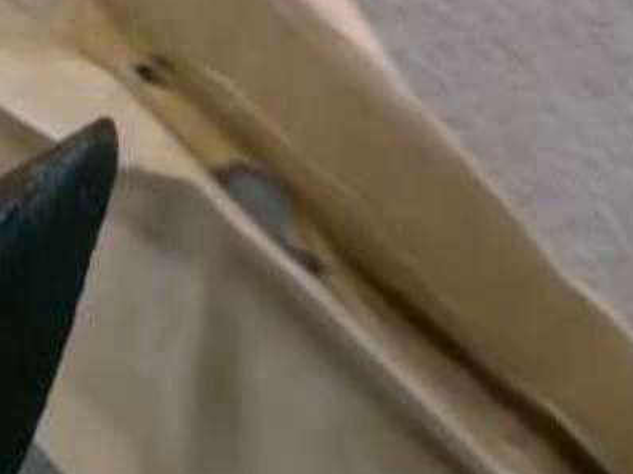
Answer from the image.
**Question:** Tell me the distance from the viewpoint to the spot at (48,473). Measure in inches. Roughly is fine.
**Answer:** 6

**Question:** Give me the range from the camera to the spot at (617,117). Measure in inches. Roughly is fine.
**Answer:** 8

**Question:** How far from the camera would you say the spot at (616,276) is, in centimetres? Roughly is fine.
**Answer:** 19

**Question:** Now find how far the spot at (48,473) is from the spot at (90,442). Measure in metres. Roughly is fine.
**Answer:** 0.01

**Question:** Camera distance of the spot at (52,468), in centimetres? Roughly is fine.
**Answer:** 16

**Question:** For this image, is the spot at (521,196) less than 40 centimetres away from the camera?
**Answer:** Yes

